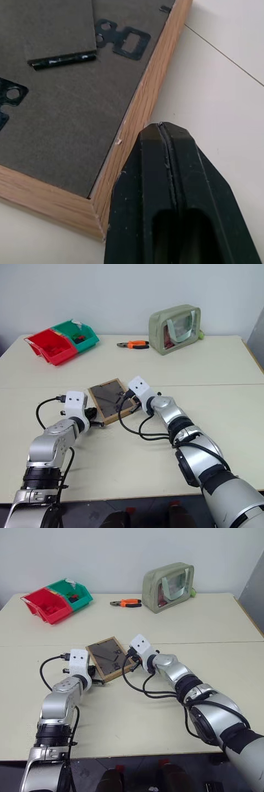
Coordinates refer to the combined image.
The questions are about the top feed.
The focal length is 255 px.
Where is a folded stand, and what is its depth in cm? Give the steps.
Location: (54, 6)
Edge pixels: (17, 12), (92, 3)
Span in the image = sqrt((92 - 17)^2 + (12 - 3)^2) = 76 px
True span: about 4.2 cm
Depth = focal length * true span / span in the image = 255 * 4.2 / 76 = 14.1 cm
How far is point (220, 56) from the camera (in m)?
0.19
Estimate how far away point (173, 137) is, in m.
0.07
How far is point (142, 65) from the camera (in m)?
0.13
